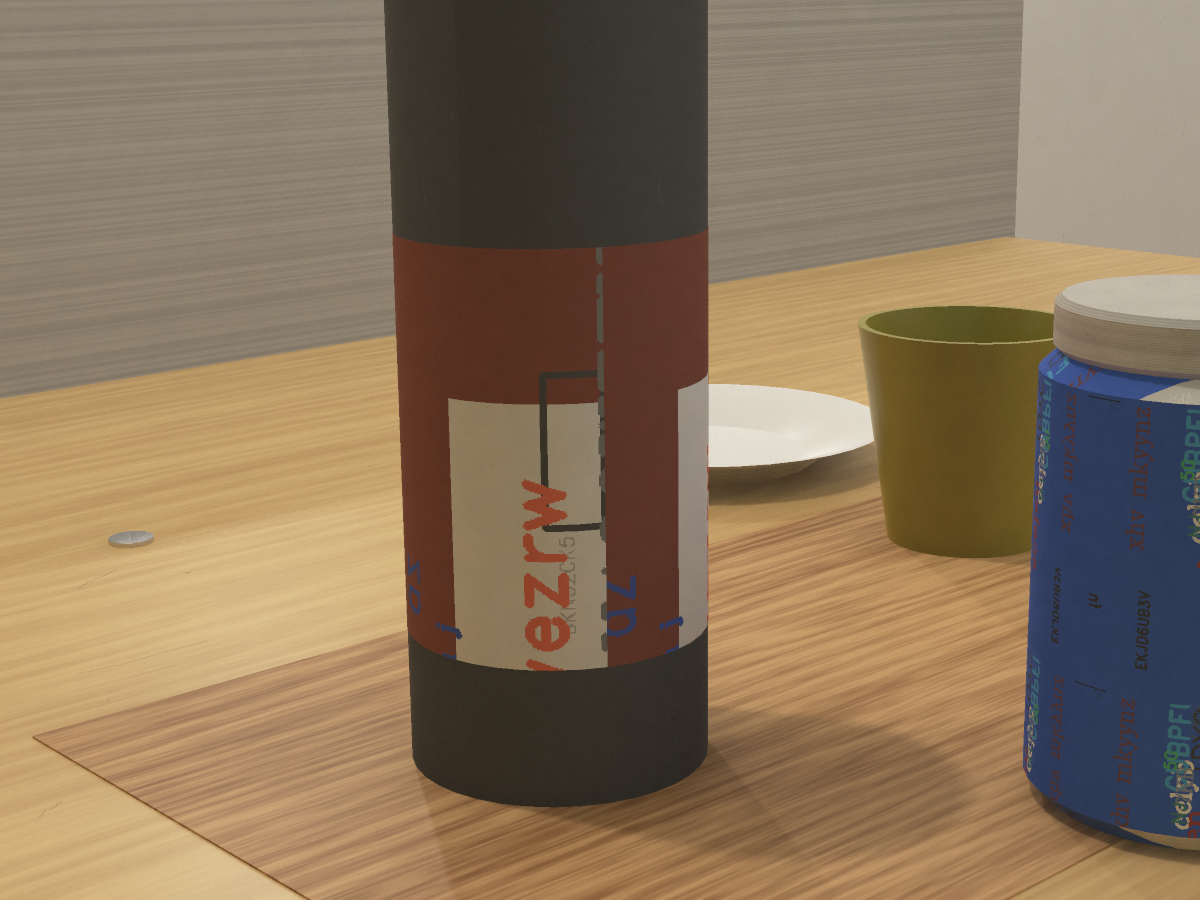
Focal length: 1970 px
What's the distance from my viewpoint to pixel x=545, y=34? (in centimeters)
49.5

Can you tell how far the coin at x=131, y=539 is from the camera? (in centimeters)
80.4

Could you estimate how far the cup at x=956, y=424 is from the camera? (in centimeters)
74.9

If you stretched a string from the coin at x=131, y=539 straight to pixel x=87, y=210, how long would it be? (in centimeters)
35.7

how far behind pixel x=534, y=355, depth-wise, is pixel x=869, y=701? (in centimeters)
10.5

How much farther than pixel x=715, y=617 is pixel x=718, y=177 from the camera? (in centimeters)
73.1

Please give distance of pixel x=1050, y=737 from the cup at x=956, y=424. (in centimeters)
23.7

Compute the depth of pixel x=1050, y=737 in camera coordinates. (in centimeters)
52.9

